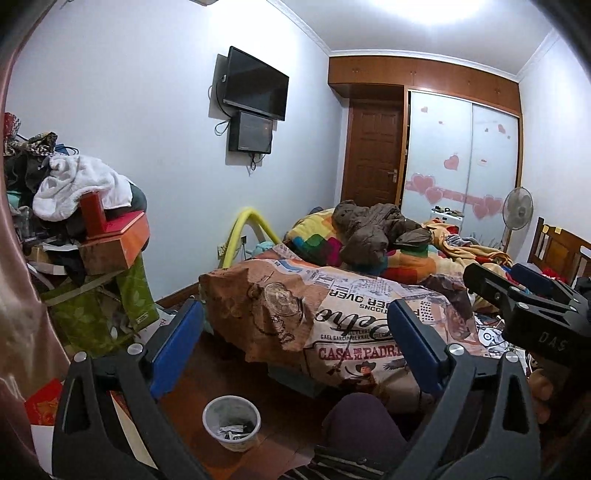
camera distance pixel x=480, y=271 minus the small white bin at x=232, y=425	-498 millimeters
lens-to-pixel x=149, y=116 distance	869 millimeters
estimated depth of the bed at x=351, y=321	632 millimeters
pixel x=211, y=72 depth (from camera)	1084 millimeters
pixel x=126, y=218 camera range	566 millimeters
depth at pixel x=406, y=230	1041 millimeters
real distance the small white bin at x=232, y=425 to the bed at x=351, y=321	612 millimeters
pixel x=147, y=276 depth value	1097 millimeters
